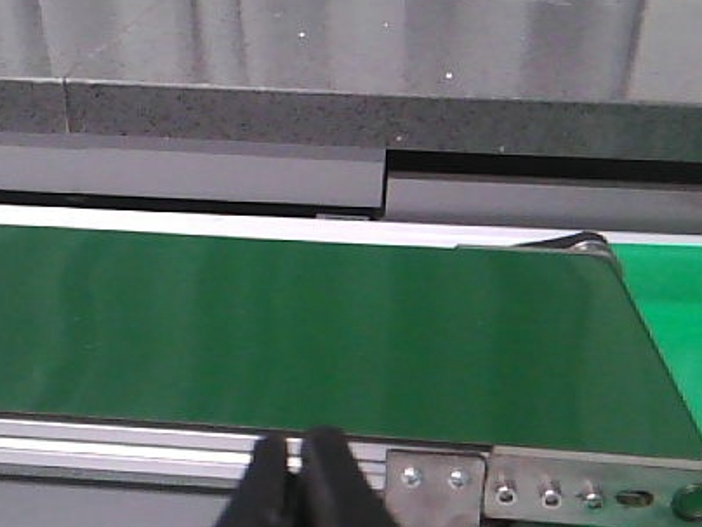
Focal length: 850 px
Q1. How far is the belt located at (178, 327) from where the picture was taken?
A1. About 34.8 centimetres

Q2. Looking at this photo, would you say the spot at pixel (471, 466) is nearer to the camera than the spot at pixel (207, 272)? Answer yes or no.
A2. Yes

Q3. Is it the case that the spot at pixel (563, 505) is closer to the camera than the spot at pixel (343, 209)? Answer yes or no.
A3. Yes

Q4. I'd like the distance from the camera to the spot at pixel (89, 183).
A4. About 61.3 centimetres

Q5. Estimate the distance from the camera to the spot at pixel (525, 157).
A5. About 61.1 centimetres

